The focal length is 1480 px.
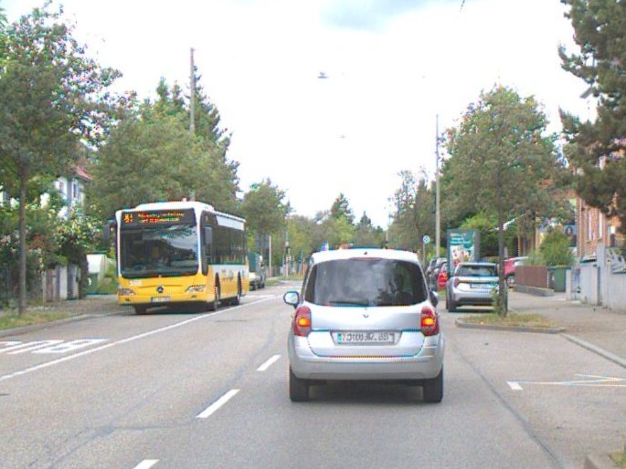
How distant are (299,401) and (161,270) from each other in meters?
27.1

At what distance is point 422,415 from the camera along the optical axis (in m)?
13.9

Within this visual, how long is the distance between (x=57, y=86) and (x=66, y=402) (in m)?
19.8

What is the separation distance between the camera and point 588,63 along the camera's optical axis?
42184 mm

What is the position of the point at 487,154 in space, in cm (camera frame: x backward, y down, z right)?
(-3353, -173, 397)

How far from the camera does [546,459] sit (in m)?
10.9

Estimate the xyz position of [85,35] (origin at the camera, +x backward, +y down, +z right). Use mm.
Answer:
(-35806, -4597, -5498)

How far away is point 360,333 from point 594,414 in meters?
2.44

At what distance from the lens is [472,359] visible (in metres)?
21.6

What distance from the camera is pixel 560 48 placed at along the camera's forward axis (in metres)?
43.4

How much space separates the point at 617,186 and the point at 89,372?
81.4 feet

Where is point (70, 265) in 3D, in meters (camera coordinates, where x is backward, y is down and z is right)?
(-52.41, 1.05, -8.59)

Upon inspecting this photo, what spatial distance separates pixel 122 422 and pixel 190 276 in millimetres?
28369

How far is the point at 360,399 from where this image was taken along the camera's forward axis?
15.4 m

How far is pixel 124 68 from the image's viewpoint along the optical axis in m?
35.7

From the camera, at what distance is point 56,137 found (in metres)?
34.9

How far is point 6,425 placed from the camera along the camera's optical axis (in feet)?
43.9

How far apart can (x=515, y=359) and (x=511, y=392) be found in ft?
17.3
